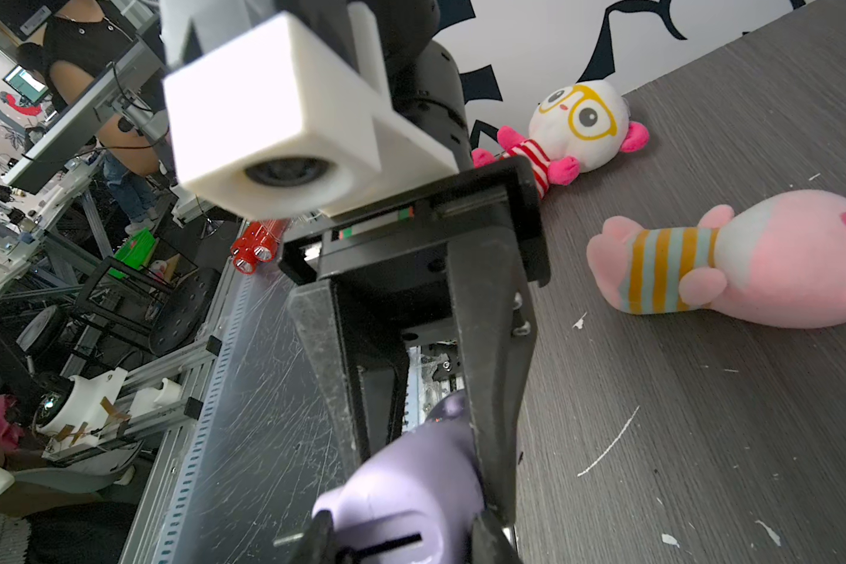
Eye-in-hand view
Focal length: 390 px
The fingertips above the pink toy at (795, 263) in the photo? No.
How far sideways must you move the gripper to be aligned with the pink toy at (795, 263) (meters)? 0.260 m to the right or so.
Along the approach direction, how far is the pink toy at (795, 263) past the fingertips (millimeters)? Something like 193 mm.
